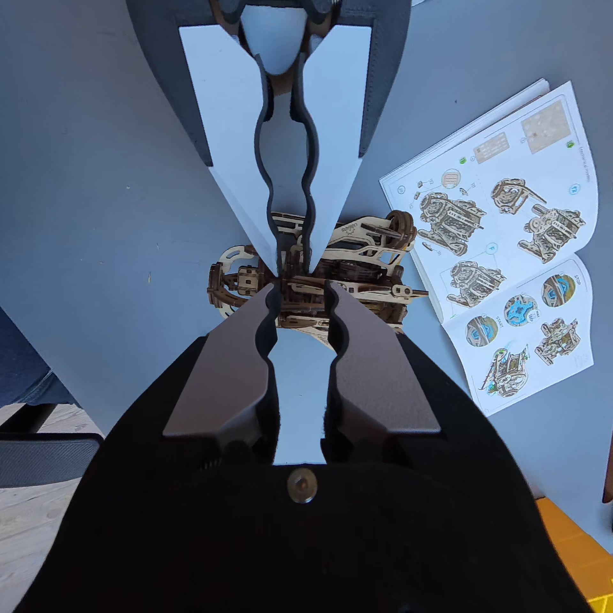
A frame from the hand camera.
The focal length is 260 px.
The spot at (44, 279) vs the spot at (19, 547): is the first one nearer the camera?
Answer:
Yes.
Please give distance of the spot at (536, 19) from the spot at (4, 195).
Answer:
41.2 centimetres.
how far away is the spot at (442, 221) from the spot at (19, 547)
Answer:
229.2 centimetres.
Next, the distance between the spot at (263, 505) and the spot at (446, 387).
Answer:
5.7 centimetres.
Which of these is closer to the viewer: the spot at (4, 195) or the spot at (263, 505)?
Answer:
The spot at (263, 505).
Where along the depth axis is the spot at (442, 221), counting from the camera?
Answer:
22.6 centimetres.
